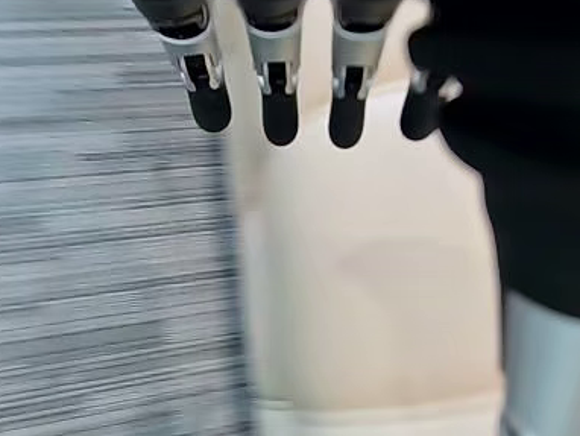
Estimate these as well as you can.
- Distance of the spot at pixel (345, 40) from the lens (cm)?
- 15.0 cm.
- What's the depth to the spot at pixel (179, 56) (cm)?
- 15.6 cm.
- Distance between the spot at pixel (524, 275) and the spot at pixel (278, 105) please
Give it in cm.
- 15.0 cm.
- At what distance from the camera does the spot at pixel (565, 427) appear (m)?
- 0.076 m.
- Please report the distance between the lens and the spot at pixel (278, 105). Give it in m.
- 0.197 m.
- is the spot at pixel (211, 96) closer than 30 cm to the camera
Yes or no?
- Yes.
